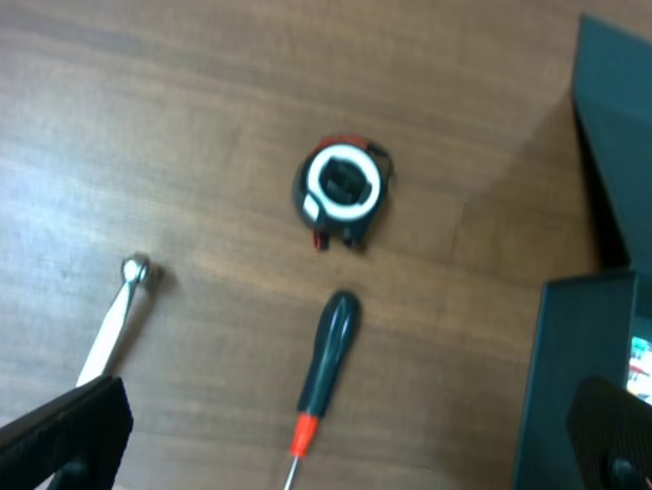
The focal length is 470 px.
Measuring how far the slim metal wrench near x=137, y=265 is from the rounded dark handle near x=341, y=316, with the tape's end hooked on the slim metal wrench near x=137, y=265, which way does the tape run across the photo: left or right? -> right
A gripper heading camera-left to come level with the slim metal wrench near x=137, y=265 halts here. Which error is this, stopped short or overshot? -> stopped short
